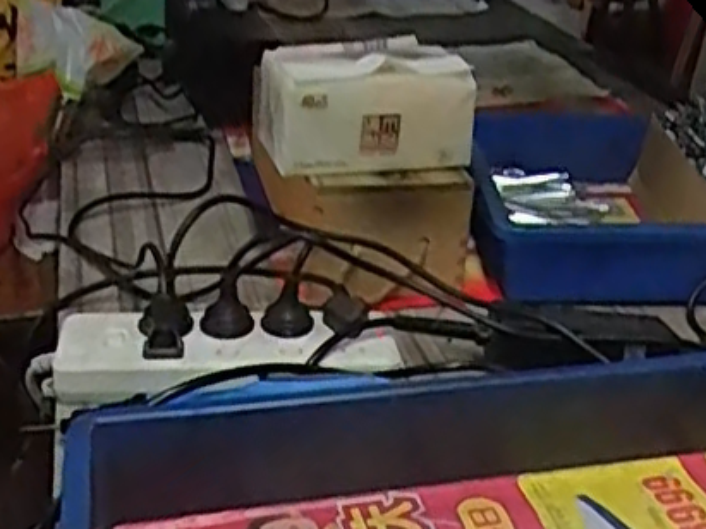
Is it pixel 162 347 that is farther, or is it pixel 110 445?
pixel 162 347

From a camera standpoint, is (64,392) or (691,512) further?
(64,392)

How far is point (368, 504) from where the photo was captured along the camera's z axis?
55.7 cm

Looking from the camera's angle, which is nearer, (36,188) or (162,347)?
(162,347)

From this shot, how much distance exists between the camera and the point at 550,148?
3.207 ft

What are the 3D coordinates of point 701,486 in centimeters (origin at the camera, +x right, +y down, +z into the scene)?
(20.6, 13.1, 57.6)

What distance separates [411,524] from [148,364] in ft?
0.65

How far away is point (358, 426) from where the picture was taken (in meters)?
0.55

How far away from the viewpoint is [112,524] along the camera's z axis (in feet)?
1.73

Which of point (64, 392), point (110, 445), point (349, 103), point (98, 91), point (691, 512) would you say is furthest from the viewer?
point (98, 91)

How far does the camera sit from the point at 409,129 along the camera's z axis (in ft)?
2.34

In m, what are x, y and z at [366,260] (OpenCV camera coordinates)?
(0.010, -0.003, 0.739)

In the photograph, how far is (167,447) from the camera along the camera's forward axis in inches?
20.30

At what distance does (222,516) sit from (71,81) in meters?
0.47

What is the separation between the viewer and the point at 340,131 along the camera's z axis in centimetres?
71.0

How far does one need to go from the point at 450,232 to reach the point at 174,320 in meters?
0.22

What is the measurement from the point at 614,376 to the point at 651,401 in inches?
1.29

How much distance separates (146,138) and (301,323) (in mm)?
373

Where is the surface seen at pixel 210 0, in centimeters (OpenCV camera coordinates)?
(-16.9, -31.3, 118.3)

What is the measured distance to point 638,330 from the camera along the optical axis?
26.34 inches

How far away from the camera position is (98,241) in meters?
0.81

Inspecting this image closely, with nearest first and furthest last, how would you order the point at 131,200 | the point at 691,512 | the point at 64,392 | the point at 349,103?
the point at 691,512 → the point at 64,392 → the point at 349,103 → the point at 131,200

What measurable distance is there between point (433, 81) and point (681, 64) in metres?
1.93
